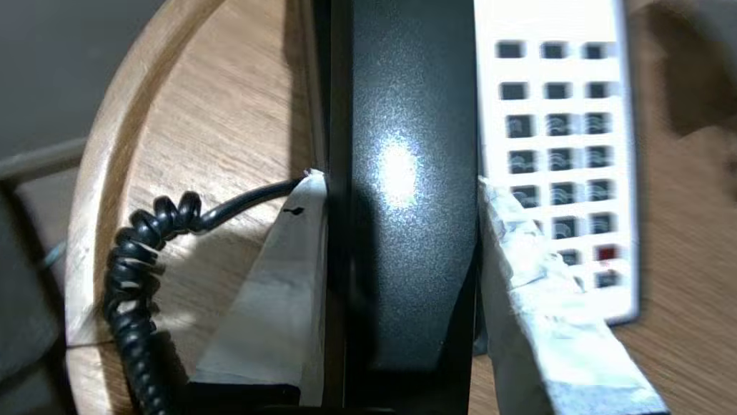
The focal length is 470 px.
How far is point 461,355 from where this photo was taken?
0.09 m

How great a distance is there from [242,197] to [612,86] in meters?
0.19

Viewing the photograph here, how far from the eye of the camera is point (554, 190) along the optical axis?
22.3cm

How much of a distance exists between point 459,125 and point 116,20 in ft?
1.49

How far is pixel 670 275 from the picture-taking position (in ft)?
0.94

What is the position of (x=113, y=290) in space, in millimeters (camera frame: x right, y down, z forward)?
(-107, 35, 193)

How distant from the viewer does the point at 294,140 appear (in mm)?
232

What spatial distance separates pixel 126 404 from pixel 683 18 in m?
0.39

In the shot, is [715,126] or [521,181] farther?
[715,126]

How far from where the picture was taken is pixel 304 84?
0.24 metres

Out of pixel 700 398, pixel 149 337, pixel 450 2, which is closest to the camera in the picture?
pixel 450 2

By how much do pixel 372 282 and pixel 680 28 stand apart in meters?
0.33

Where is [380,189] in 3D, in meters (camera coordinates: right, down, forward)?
(0.003, -0.004, 0.092)

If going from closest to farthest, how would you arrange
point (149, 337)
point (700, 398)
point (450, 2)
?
point (450, 2) → point (149, 337) → point (700, 398)

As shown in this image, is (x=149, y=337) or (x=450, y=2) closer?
(x=450, y=2)

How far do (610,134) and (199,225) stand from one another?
20.4 cm

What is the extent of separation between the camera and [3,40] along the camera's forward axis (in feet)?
1.30

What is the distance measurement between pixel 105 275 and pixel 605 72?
0.826ft

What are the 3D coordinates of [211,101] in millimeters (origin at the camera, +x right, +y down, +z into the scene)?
(-76, -51, 225)

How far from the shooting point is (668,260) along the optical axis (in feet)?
0.94

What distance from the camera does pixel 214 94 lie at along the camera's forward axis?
0.23m

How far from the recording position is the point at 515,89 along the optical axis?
8.50 inches
